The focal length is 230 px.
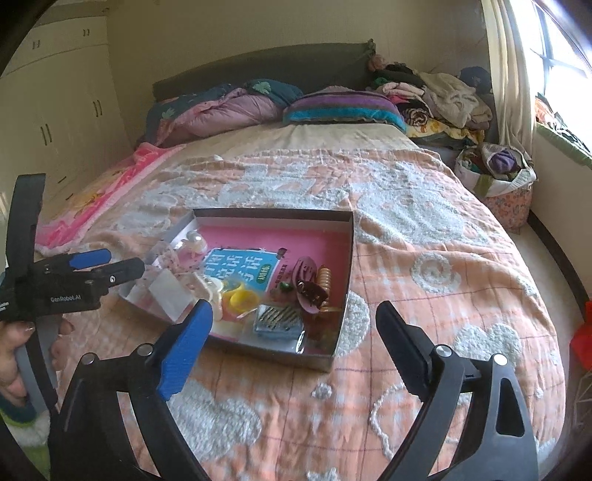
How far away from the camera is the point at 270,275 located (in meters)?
0.295

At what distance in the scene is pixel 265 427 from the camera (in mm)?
158

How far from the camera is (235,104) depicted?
1.119 meters

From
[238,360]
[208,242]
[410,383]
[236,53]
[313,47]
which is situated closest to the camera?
[410,383]

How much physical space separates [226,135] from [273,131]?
0.995ft

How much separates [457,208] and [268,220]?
14.79 inches

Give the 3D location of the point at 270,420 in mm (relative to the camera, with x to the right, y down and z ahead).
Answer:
(-23, 167, 164)

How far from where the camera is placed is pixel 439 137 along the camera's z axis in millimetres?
1179

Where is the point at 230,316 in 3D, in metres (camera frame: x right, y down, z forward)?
(-0.074, 0.086, 0.247)

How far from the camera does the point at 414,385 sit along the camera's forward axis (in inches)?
2.46

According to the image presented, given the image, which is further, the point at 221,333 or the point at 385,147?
the point at 385,147

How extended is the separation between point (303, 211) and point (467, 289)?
27.4 cm

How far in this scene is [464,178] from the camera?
1.035 m

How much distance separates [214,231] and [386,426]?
393 millimetres

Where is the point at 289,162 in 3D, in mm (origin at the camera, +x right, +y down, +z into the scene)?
(-14, -230, 625)

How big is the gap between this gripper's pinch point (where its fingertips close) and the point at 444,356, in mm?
86

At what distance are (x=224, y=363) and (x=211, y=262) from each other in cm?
16.4

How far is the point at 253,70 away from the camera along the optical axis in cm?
155.4

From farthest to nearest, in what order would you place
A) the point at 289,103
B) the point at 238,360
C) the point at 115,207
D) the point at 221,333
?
the point at 289,103 > the point at 115,207 > the point at 221,333 > the point at 238,360

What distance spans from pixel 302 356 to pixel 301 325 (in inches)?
1.19

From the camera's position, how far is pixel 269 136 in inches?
35.95

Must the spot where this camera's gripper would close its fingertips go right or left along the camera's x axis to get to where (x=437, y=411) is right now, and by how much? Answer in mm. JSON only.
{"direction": "right", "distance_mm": 40}

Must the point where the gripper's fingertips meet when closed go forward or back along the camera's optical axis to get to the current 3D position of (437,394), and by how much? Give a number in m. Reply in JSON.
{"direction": "back", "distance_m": 0.082}

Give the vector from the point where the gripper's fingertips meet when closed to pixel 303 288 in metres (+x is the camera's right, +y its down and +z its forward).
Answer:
(0.007, 0.005, 0.077)

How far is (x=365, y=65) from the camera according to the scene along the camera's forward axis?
1.408 metres

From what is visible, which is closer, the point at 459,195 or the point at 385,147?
the point at 459,195

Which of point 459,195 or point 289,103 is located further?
point 289,103
